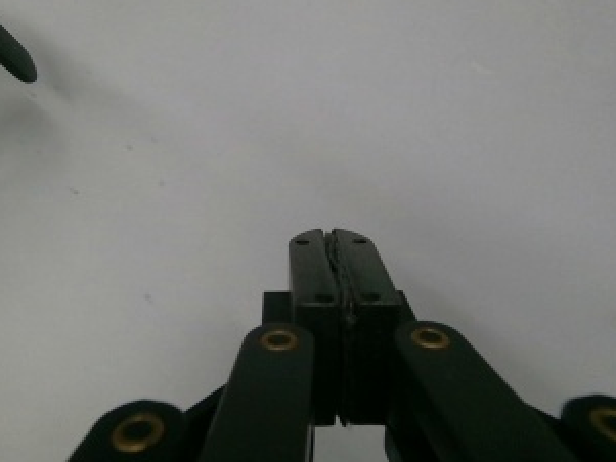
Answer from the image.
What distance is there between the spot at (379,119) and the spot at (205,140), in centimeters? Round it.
7
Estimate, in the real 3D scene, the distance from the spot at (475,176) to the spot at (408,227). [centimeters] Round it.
4
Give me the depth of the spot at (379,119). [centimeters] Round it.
18
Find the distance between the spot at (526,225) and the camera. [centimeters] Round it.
17
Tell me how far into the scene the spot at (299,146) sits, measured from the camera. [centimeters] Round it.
18
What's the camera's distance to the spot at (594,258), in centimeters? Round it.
16
